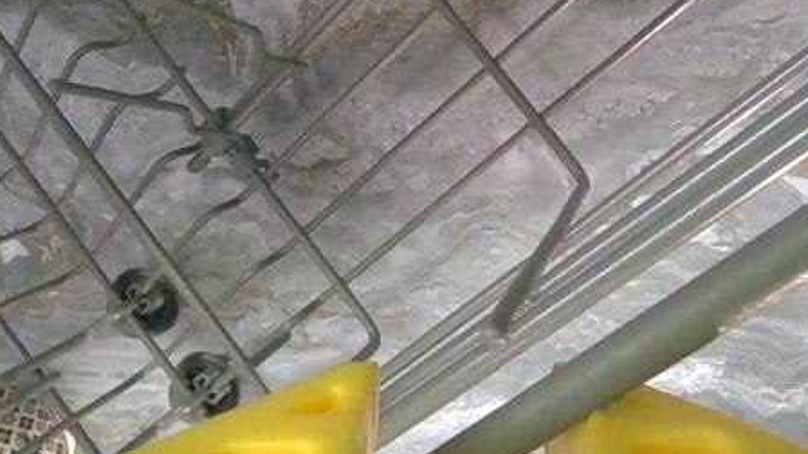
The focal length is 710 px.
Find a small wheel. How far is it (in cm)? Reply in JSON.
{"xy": [157, 305], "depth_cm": 36.5}
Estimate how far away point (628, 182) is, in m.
0.277
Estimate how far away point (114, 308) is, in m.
0.375
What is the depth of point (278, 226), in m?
0.335
